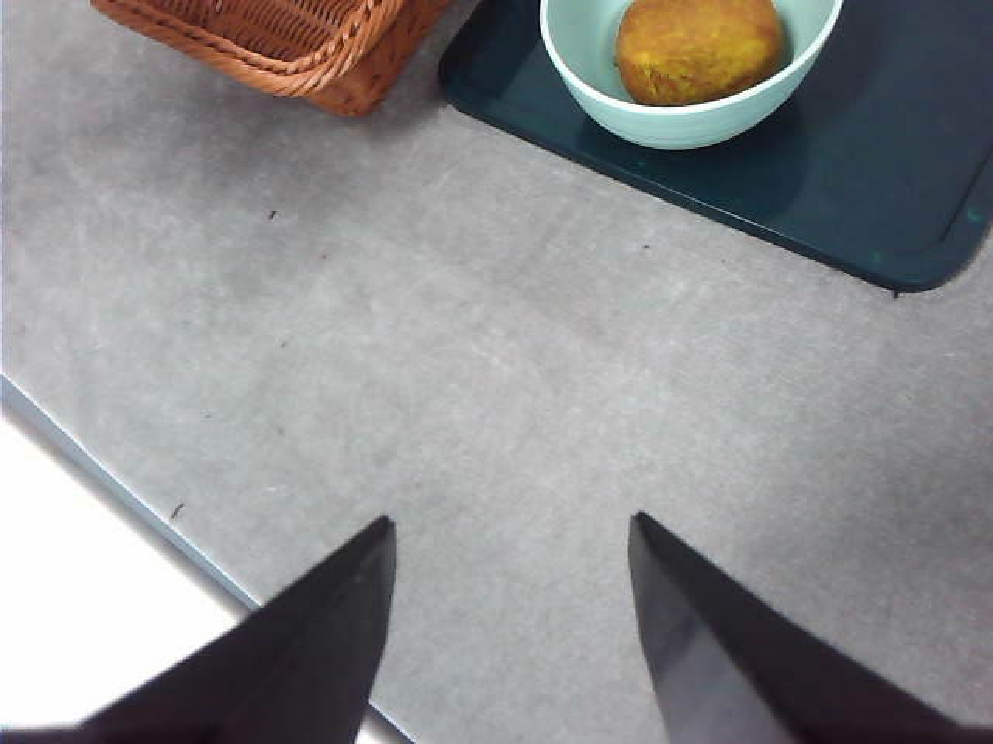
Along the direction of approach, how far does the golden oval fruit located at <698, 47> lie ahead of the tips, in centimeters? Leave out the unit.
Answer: 21.3
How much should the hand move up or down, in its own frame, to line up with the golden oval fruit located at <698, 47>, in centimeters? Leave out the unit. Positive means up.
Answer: 9.1
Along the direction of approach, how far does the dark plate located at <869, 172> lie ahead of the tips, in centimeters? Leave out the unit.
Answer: 20.7
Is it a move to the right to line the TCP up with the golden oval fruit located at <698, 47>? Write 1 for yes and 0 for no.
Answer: 1
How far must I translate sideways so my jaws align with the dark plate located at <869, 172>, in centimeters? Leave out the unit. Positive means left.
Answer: -15.4
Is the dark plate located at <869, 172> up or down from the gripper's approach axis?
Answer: up
